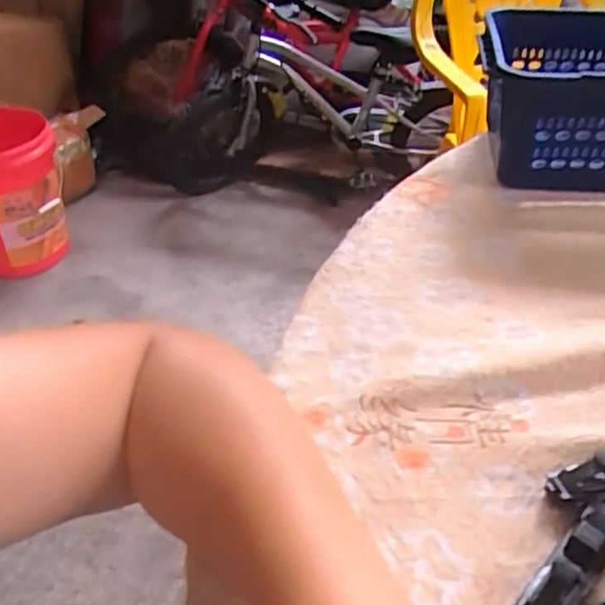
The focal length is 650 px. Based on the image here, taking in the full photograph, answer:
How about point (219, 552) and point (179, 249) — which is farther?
point (179, 249)

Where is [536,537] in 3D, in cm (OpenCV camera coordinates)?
(10.7, 10.7, 29.5)

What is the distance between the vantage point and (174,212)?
6.213ft

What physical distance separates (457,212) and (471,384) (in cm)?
19.0

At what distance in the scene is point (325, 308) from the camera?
0.42 m

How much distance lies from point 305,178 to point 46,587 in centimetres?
136.1

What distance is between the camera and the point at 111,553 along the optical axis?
3.686ft

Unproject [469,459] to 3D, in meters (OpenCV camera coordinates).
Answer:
(0.084, 0.079, 0.326)

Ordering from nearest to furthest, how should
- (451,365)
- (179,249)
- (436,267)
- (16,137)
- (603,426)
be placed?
(603,426)
(451,365)
(436,267)
(16,137)
(179,249)

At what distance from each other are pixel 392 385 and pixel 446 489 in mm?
68

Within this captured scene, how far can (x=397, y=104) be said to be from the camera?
6.498ft

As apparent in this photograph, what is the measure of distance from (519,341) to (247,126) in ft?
4.82

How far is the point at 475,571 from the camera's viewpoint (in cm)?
28.4

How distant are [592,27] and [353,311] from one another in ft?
1.29

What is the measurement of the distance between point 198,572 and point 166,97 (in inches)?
68.44

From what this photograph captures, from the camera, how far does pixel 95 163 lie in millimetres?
1893

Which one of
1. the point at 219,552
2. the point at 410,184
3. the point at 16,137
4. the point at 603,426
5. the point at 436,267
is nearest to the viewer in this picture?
the point at 219,552

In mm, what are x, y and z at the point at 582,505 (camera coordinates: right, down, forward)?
(130, 94, 298)

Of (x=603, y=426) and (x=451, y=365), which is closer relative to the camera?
(x=603, y=426)

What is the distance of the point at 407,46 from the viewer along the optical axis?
62.49 inches

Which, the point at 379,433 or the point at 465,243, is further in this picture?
the point at 465,243

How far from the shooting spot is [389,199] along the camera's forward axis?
1.710 feet

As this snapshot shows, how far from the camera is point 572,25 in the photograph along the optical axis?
0.59m
